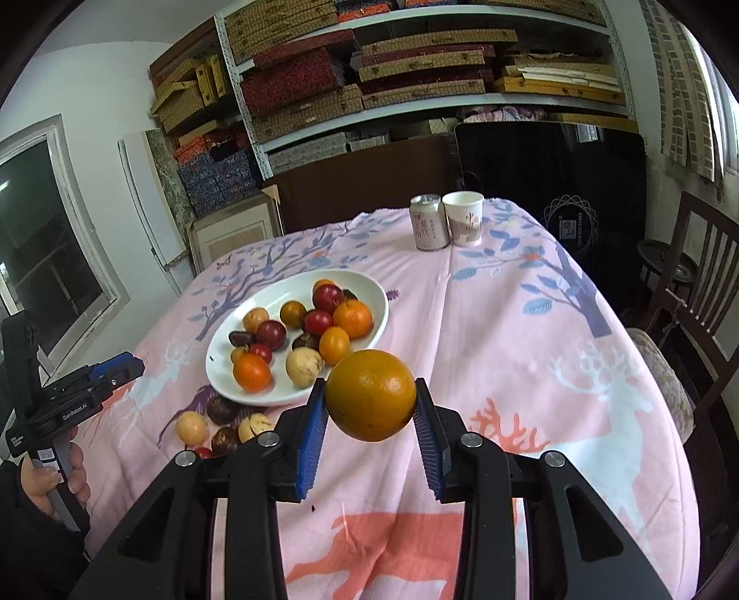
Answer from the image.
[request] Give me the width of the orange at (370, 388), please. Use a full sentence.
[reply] The estimated width of the orange at (370, 388) is 3.5 cm.
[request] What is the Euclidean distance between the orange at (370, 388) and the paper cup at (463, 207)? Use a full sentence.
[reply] From the orange at (370, 388) to the paper cup at (463, 207) it is 41.1 cm.
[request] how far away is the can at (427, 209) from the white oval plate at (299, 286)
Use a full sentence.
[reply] Measured point to point, the white oval plate at (299, 286) and the can at (427, 209) are 25.2 cm apart.
